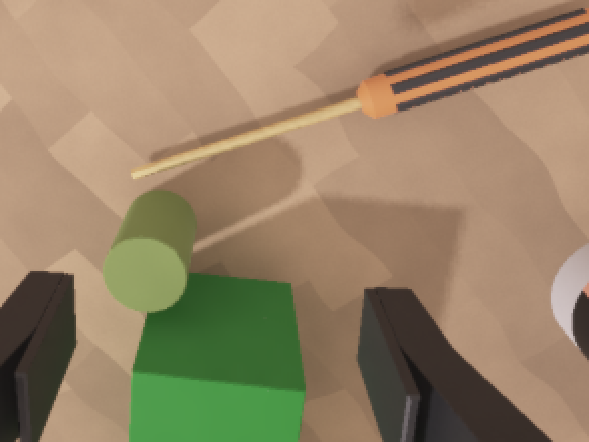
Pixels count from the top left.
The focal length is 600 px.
is the screwdriver at column 435, row 79 closer than 5 inches to the camera
Yes or no?

no

In this picture, how far from the camera is the cylinder at column 151, row 252 in inches?

7.4

Is the spot at column 497, row 236 less than 4 inches from the camera? Yes or no?

no

Depth estimate for the spot at column 5, row 65, please. Measure in inches.

7.7

nearer the camera? the spot at column 382, row 65 or the spot at column 569, row 228

spot at column 382, row 65

Which of the two, the spot at column 45, row 242 or the spot at column 39, row 3, is further from the camera?

spot at column 45, row 242

